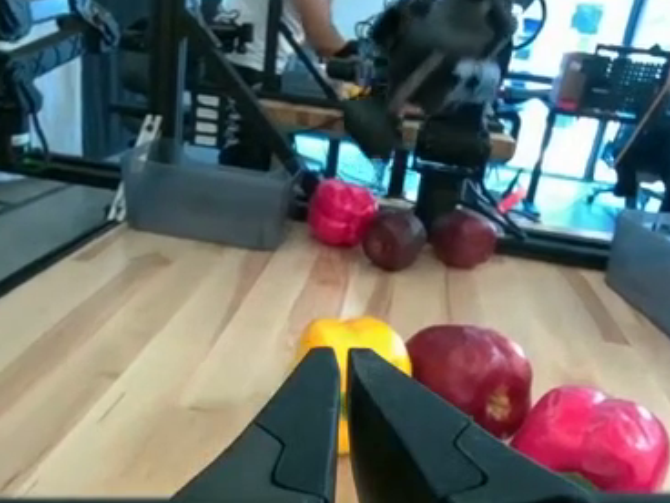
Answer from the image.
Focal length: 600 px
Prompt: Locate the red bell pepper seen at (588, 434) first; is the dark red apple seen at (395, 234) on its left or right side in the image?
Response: left

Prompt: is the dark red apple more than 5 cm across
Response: yes

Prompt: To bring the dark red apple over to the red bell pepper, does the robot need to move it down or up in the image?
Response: down

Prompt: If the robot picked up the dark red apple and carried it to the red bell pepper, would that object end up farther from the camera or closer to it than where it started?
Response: closer

